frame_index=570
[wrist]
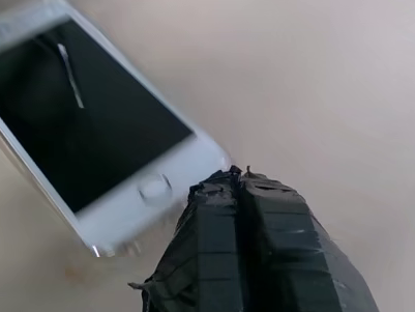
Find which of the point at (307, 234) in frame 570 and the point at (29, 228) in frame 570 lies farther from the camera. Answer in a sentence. The point at (29, 228) in frame 570 is the farther one.
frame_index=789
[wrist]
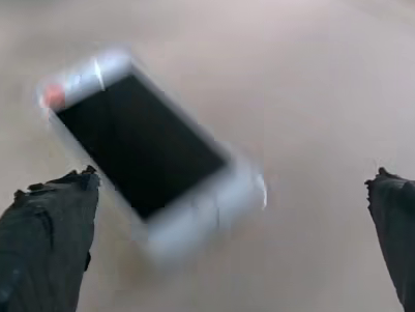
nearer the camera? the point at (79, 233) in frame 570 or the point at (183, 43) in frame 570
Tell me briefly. The point at (79, 233) in frame 570, it seems.
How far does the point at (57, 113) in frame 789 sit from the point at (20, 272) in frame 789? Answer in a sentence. I get 0.144m.
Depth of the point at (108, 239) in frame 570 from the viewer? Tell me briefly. Estimated at 0.118m.
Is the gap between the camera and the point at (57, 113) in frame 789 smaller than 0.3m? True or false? True.
